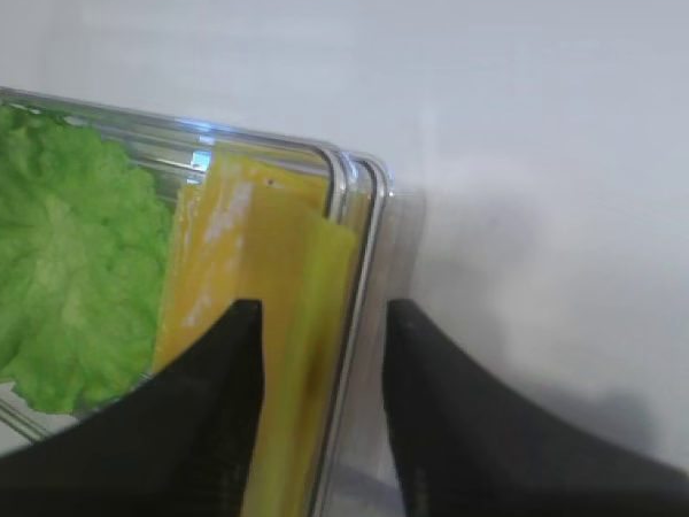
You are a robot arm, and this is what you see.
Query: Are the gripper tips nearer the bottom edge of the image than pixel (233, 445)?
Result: no
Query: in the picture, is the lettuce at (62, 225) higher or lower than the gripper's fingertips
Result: higher
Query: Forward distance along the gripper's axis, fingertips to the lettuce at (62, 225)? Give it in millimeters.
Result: 122
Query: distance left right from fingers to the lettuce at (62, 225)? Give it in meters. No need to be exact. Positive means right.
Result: -0.11
